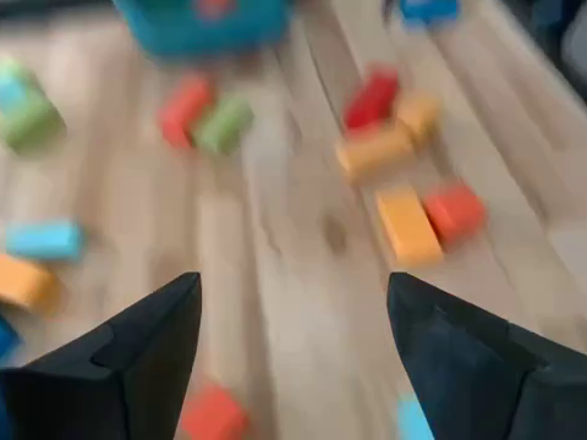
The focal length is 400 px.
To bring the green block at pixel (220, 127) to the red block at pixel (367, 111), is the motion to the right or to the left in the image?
Right.
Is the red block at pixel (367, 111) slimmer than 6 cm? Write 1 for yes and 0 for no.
1
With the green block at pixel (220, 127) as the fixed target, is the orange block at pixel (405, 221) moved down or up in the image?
Up.
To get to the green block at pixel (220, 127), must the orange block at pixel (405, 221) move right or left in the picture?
Left.
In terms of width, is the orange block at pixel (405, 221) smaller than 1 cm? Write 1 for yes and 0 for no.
0
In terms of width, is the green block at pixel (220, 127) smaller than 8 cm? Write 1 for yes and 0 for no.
1
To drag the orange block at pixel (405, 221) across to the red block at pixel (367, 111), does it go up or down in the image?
Up.
